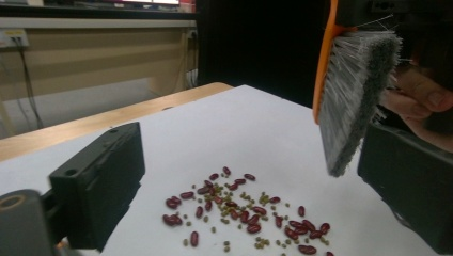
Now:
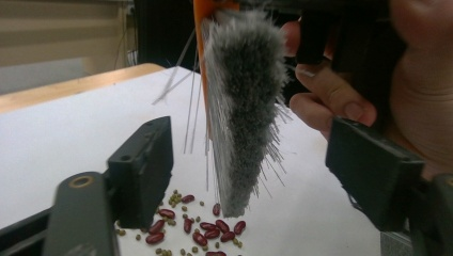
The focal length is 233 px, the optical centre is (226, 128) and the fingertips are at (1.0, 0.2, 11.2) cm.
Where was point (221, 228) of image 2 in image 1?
[308, 227]
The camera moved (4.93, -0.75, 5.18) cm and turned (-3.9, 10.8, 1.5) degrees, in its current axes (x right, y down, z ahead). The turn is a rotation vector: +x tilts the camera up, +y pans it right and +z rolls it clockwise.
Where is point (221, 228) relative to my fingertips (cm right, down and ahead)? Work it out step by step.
In image 1: (308, 227)
Lens distortion: small
Without the rotation = (308, 227) rotated by (3.9, -10.8, -1.5) degrees = (262, 203)
Parallax in x = 262 - 221 = 41 px
Pixels from centre = 262 - 226 = 36 px
Depth = (focal length * move right - pixels from centre * move ahead) / parallax = (233 * 4.93 - 36 * 5.18) / 41 = (1148.69 - 186.48) / 41 = 962.21 / 41 = 23.5 cm
Right of the camera = (x - centre x) * depth / focal length = (221 - 226) * 23.5 / 233 = -0.5 cm
Down from the camera = (y - centre y) * depth / focal length = (228 - 128) * 23.5 / 233 = 10.1 cm
From the fingertips = (right, down, depth) - fingertips = (-0.5, 10.1, 23.5) - (1.0, 0.2, 11.2) = (-1.5, 9.9, 12.3) cm
Between the fingers? no
